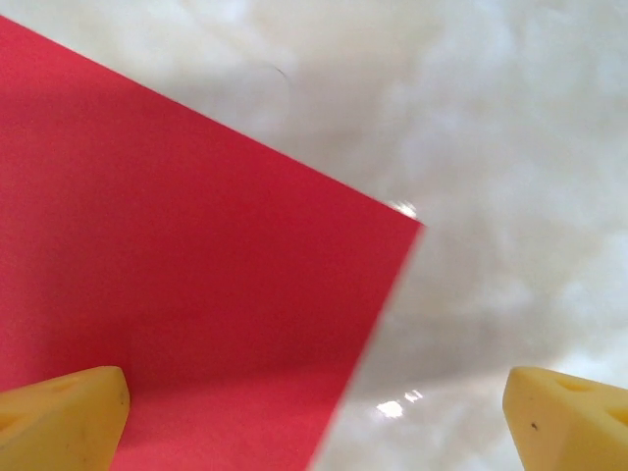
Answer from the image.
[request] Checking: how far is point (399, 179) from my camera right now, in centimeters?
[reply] Around 10 cm.
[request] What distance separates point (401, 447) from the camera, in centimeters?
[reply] It's roughly 11 cm from the lens.
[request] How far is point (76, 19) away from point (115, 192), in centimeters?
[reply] Looks like 4 cm.
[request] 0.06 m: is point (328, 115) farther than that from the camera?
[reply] yes
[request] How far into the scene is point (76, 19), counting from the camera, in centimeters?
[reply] It's 8 cm away.
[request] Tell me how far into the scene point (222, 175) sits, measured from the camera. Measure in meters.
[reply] Looks like 0.09 m.
